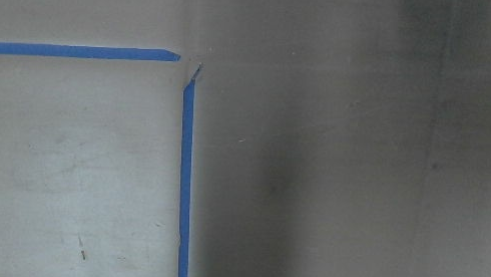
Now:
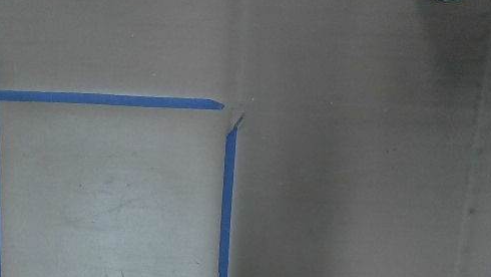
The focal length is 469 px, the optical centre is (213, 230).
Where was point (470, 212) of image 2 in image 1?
[433, 167]
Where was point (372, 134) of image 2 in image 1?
[335, 87]
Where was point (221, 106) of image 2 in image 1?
[178, 57]
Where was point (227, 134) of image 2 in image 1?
[185, 88]
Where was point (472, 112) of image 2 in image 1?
[437, 63]
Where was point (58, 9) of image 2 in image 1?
out of view
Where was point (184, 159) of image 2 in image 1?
[140, 115]
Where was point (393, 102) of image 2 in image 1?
[357, 53]
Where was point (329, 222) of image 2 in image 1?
[292, 179]
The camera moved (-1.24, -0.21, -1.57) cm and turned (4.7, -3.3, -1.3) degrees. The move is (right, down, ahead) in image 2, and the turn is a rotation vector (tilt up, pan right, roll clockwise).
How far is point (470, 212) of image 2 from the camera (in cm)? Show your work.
Match in image 1: (433, 167)
Lens distortion: small
Without the rotation = (433, 167) rotated by (-4.7, 3.3, 1.3) degrees = (466, 210)
Disparity in x = 466 - 470 = -4 px, too small to triangulate
Estimated depth ≈ 46.4 cm
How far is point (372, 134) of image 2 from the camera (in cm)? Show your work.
Match in image 1: (335, 87)
Lens distortion: small
Without the rotation = (335, 87) rotated by (-4.7, 3.3, 1.3) degrees = (364, 129)
Disparity in x = 364 - 372 = -8 px, too small to triangulate
Estimated depth ≈ 45.3 cm
